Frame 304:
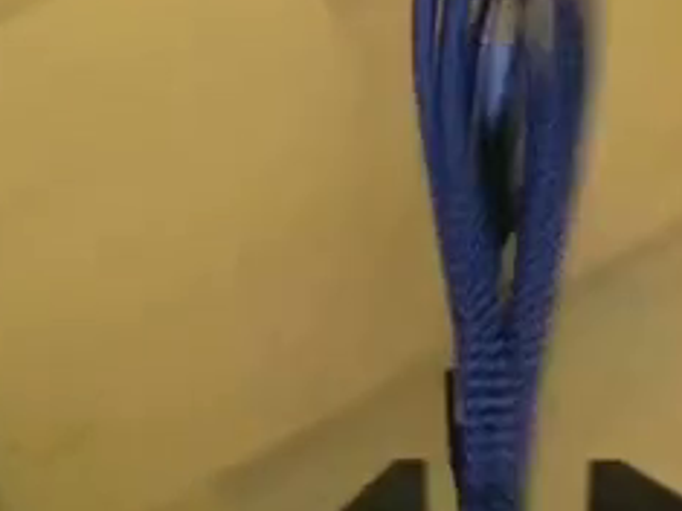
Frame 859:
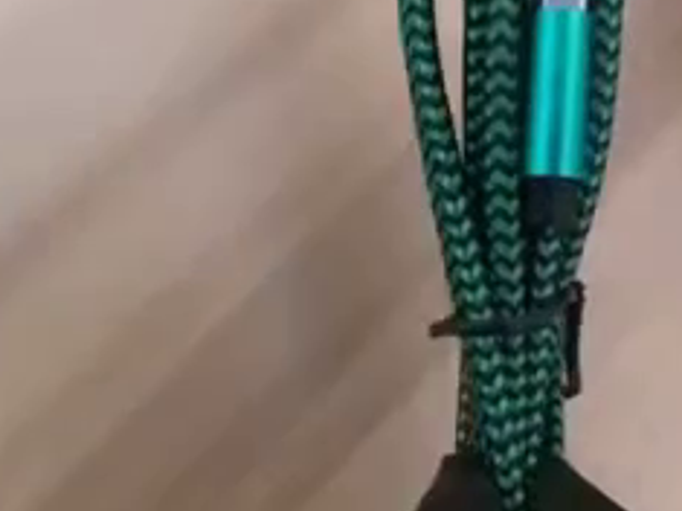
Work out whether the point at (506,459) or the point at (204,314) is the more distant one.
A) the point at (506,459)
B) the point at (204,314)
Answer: B)
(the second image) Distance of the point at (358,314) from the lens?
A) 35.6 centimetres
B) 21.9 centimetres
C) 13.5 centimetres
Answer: C)
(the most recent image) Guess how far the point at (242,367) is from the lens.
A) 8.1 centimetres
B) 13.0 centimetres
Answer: B)
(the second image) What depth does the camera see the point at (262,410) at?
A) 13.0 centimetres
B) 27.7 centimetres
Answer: A)
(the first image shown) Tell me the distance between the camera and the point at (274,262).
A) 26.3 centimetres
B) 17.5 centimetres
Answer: B)
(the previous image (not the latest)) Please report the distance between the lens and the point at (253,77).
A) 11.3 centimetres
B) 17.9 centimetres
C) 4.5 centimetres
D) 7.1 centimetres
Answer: B)
